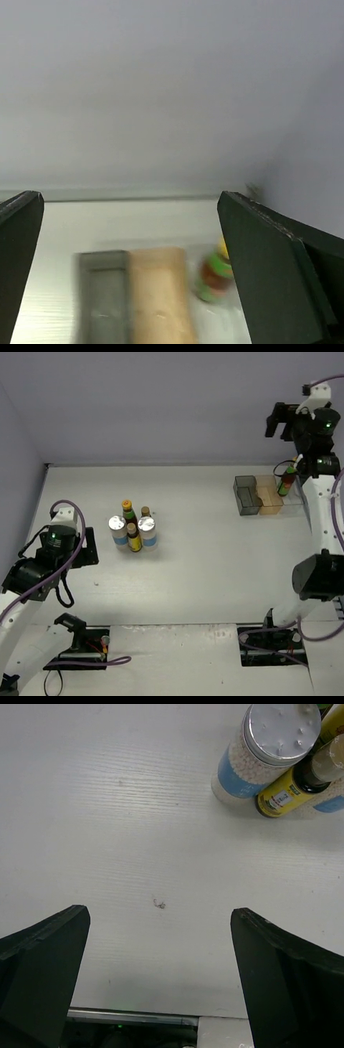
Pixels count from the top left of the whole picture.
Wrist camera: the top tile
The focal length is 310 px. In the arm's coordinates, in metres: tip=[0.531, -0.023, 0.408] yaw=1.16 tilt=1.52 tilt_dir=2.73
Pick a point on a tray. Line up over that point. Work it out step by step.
Tray: pixel (104, 297)
Where the gripper would land: (135, 331)
Offset right in the picture ≈ -0.050 m
Offset up in the picture ≈ 0.049 m
Picture right, in the arm's axes = (cos(yaw), sin(yaw)) = (cos(1.16), sin(1.16)) = (0.399, 0.917)
Picture up, in the arm's axes = (-sin(yaw), cos(yaw)) = (-0.917, 0.399)
Move = offset right × picture right + offset up × picture up = -0.050 × (0.399, 0.917) + 0.049 × (-0.917, 0.399) = (-0.065, -0.026) m
Goal = tip + move = (0.531, -0.023) + (-0.065, -0.026) = (0.466, -0.049) m
Distance to move = √((-0.065)² + (-0.026)²) = 0.070 m
Lined up already (within 0.02 m)? 0.070 ≥ 0.02, so no
